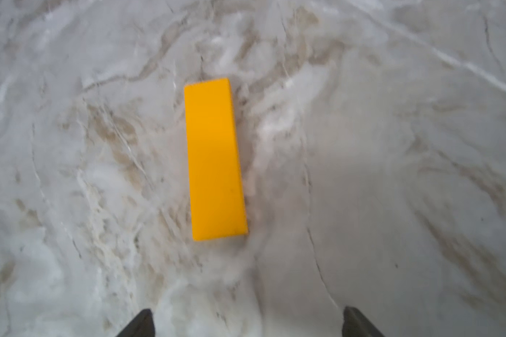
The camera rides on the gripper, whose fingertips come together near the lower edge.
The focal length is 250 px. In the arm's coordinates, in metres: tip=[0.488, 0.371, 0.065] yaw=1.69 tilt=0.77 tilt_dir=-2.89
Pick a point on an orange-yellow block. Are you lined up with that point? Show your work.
Orange-yellow block: at (217, 202)
Going straight down, the gripper lands at: (260, 305)
Offset right in the image ≈ -0.021 m
Offset up in the image ≈ 0.050 m
Image right, in the arm's axes = (cos(yaw), sin(yaw)) = (cos(1.69), sin(1.69)) = (-0.119, 0.993)
Image up, in the arm's axes = (-sin(yaw), cos(yaw)) = (-0.993, -0.119)
Move = offset right × image right + offset up × image up = -0.021 × (-0.119, 0.993) + 0.050 × (-0.993, -0.119) = (-0.047, -0.027) m
Goal = tip + move = (0.488, 0.371) + (-0.047, -0.027) = (0.441, 0.344) m
Distance to move = √((-0.047)² + (-0.027)²) = 0.054 m
Lined up (within 0.02 m)? 0.054 ≥ 0.02, so no
